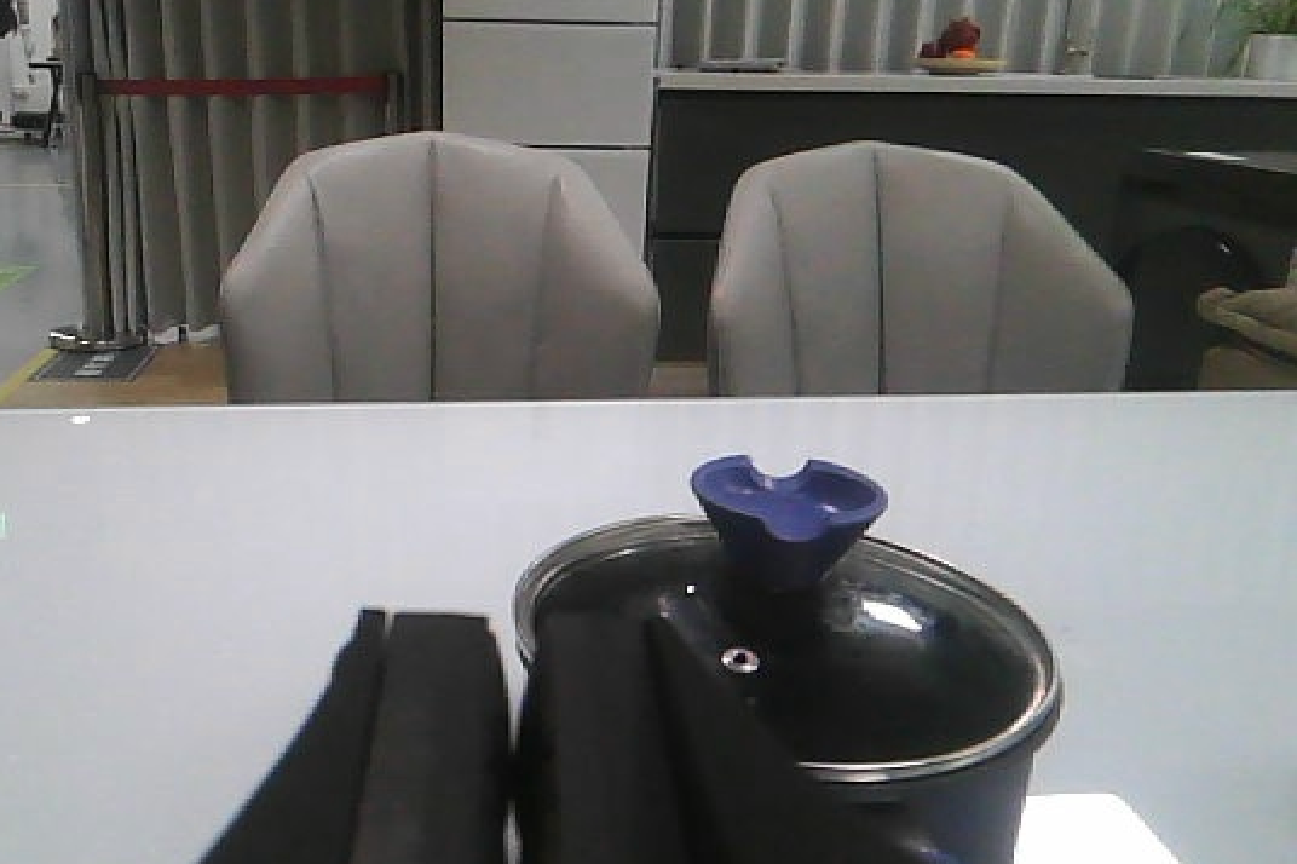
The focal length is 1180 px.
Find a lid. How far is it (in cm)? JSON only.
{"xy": [896, 669], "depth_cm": 35.8}
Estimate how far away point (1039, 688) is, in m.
0.35
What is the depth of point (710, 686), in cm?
10.1
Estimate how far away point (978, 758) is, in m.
0.32
